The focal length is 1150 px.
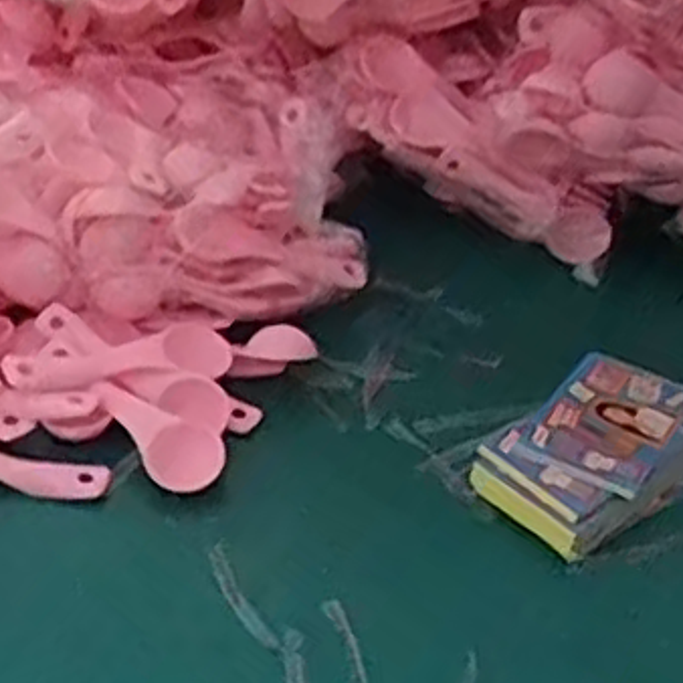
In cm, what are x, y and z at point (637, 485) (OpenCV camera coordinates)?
(13.3, 6.5, 51.4)

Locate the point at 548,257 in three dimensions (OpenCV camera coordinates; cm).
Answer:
(12.4, -5.0, 69.4)

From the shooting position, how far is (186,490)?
52.6 centimetres

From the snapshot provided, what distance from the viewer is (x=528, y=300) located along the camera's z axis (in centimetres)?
71.3

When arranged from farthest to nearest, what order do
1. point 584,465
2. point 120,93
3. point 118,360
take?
point 120,93
point 118,360
point 584,465

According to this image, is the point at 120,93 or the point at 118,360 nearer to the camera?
the point at 118,360

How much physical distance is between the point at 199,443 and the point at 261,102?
9.85 inches

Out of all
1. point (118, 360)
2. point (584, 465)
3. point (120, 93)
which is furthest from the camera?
point (120, 93)

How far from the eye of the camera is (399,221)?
2.341 ft

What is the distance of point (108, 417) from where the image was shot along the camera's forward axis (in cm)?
54.1

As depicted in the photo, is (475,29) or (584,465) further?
(475,29)

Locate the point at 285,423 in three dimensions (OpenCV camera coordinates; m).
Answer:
(-0.028, 0.041, 0.573)

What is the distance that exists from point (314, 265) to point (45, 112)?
6.41 inches

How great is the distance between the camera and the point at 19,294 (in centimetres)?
59.1

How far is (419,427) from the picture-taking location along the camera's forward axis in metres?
0.568

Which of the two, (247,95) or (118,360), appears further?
(247,95)

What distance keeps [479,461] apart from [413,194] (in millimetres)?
221

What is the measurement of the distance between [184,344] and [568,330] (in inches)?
10.01

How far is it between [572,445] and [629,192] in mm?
182

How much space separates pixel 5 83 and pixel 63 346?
0.166m

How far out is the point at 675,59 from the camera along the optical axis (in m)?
0.609

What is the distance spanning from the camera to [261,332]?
1.954 ft

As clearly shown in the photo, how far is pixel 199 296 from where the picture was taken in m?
0.597
